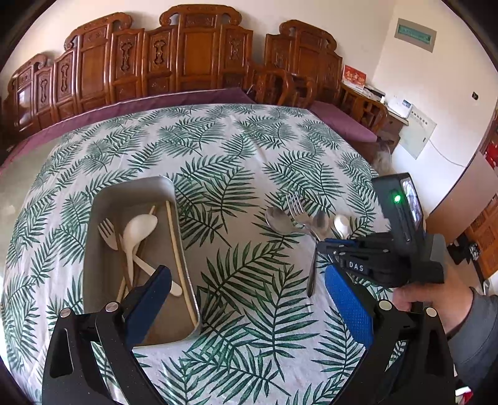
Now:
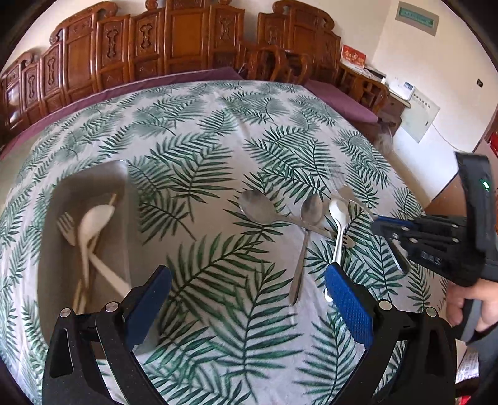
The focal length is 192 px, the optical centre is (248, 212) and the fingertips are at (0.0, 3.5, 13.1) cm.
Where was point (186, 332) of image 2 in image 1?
[226, 321]
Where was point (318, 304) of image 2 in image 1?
[328, 297]
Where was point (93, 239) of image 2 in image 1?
[137, 244]
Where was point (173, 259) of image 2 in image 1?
[213, 262]
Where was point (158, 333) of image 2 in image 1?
[202, 323]
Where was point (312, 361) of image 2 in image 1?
[326, 343]
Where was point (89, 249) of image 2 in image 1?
[133, 253]
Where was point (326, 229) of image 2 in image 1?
[332, 239]
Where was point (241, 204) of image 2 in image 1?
[267, 218]
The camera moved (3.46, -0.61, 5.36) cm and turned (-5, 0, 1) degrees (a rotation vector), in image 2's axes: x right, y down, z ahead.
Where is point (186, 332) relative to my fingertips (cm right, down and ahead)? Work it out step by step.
In image 1: (226, 321)
Lens distortion: too large to triangulate
Estimated depth ≈ 14.7 cm
Right of the camera ≈ -5.8 cm
Down from the camera ≈ 11.3 cm
Offset = (right, down, depth) - fingertips = (-5.8, 11.3, 14.7) - (0.0, 3.5, 13.1) = (-5.8, 7.8, 1.6) cm
Between the fingers? no
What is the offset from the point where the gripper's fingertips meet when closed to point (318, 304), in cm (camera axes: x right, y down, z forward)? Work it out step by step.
In image 1: (328, 297)
Lens distortion: too large to triangulate
Estimated depth ≈ 17.9 cm
Right of the camera ≈ 7.5 cm
Down from the camera ≈ 10.0 cm
Offset = (right, down, depth) - fingertips = (7.5, 10.0, 17.9) - (0.0, 3.5, 13.1) = (7.5, 6.5, 4.8) cm
Between the fingers? no
